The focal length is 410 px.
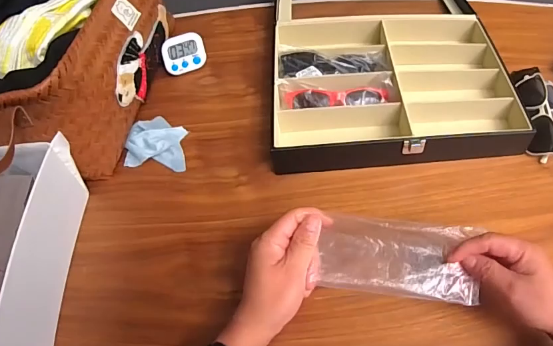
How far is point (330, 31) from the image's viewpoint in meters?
0.596

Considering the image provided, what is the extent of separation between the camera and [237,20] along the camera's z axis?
687 mm

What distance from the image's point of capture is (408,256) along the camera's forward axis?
14.29 inches

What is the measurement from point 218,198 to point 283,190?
8.2 cm

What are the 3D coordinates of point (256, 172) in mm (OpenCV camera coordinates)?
(-25, 0, 517)

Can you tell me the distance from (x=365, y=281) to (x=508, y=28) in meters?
0.562

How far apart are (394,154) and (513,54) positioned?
1.080ft

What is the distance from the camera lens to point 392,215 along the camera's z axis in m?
0.460

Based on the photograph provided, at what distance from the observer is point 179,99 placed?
600 millimetres

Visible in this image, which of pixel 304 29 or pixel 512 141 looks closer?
pixel 512 141

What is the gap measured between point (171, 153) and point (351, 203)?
0.812 ft

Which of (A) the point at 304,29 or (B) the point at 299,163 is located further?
(A) the point at 304,29

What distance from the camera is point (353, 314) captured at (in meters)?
0.408

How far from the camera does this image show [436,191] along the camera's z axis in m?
0.469

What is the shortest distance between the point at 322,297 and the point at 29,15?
492 millimetres

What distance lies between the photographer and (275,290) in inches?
13.95

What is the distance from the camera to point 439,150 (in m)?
0.479

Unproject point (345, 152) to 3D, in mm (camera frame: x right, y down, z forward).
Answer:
(81, -24, 479)

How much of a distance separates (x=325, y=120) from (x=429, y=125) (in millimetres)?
133

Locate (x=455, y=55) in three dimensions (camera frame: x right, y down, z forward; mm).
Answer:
(260, -175, 548)
